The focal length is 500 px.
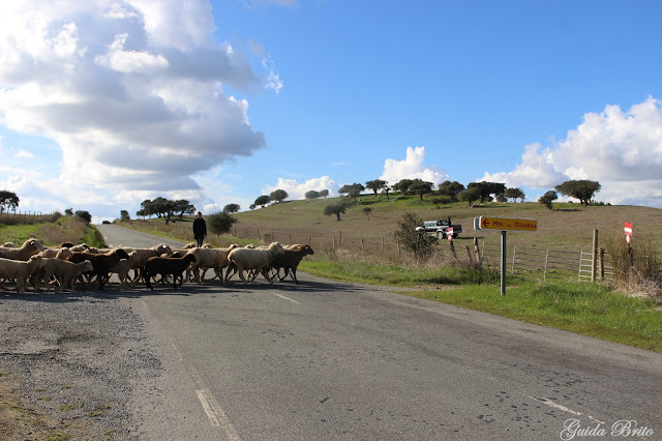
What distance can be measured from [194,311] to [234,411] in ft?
22.4

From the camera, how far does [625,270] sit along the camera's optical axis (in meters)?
15.1

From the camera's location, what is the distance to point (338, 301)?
46.8 feet

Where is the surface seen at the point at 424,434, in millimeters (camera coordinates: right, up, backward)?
(933, -2128, -5031)

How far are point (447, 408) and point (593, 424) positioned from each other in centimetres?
153

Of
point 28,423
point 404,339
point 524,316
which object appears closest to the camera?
point 28,423

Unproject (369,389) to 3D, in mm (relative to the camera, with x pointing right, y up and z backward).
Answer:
(492, -2144, -6402)

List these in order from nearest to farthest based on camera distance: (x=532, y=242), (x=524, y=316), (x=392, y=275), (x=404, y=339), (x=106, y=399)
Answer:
(x=106, y=399) → (x=404, y=339) → (x=524, y=316) → (x=392, y=275) → (x=532, y=242)

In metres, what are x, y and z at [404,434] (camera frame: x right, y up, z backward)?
(0.74, -2.12, -5.02)

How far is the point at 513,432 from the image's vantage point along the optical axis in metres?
5.15

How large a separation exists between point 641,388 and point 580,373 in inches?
33.7

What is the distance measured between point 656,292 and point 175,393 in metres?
13.3

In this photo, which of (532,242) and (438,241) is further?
(532,242)

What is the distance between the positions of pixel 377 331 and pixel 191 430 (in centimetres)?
562

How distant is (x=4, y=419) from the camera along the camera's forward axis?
493cm

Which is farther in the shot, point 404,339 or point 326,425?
point 404,339

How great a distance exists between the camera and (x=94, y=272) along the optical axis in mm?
15898

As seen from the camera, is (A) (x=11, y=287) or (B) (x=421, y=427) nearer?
(B) (x=421, y=427)

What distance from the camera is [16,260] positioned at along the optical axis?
15.3m

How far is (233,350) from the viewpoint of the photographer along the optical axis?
8266 mm

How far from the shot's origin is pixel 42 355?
298 inches

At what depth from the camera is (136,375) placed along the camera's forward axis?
22.4 ft

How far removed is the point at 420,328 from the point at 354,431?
5.82 metres
